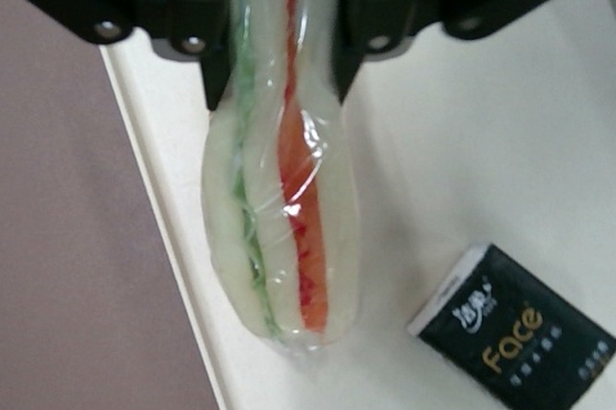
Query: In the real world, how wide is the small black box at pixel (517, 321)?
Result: 2.0 inches
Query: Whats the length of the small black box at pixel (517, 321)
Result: 2.9 inches
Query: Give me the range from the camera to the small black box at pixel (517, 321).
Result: 8.5 inches
